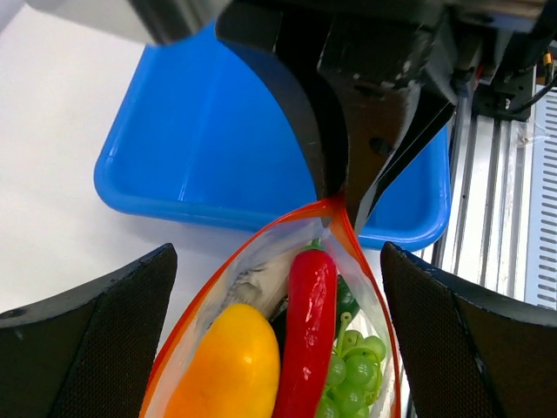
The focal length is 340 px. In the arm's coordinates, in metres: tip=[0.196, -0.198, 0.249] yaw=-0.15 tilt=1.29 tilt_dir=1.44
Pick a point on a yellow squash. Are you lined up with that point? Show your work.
Yellow squash: pixel (231, 378)
Spot straight below the gripper: (277, 252)
Offset right in the image ≈ -0.029 m
Offset up in the image ≈ -0.053 m
Image right, in the arm's axes = (cos(yaw), sin(yaw)) = (cos(-0.15), sin(-0.15)) = (0.989, -0.149)
Image up, in the arm's axes = (-sin(yaw), cos(yaw)) = (0.149, 0.989)
Move = offset right × image right + offset up × image up = -0.029 × (0.989, -0.149) + (-0.053) × (0.149, 0.989) = (-0.037, -0.048) m
Target = tip + move = (0.196, -0.198) + (-0.037, -0.048) = (0.159, -0.246) m
Length of the move = √((-0.037)² + (-0.048)²) = 0.061 m
Lined up (within 0.02 m)? 0.061 ≥ 0.02, so no
